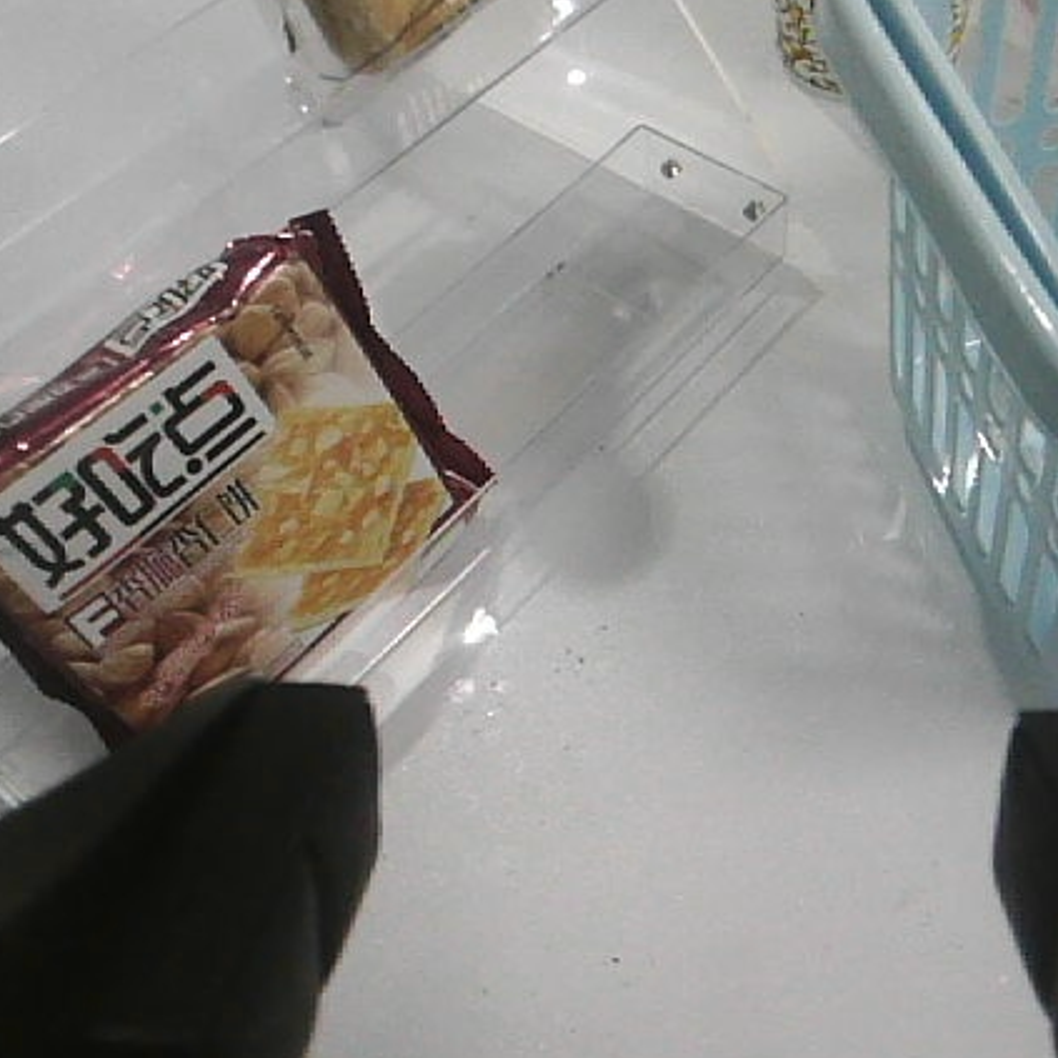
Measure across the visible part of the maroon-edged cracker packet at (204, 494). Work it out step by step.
Real span ≈ 13.4 cm
Opposite edges: (9, 644), (391, 352)
Apparent span = sqrt((391 - 9)^2 + (644 - 352)^2) = 481 px
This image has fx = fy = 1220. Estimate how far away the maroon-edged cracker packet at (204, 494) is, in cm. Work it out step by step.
Distance = focal length * real span / apparent span = 1220 * 13.4 / 481 = 34.0 cm
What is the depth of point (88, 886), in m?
0.08
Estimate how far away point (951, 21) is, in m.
0.37
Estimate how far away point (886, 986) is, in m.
0.35
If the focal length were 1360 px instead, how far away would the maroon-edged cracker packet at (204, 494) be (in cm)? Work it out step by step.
Distance = focal length * real span / apparent span = 1360 * 13.4 / 481 = 37.9 cm
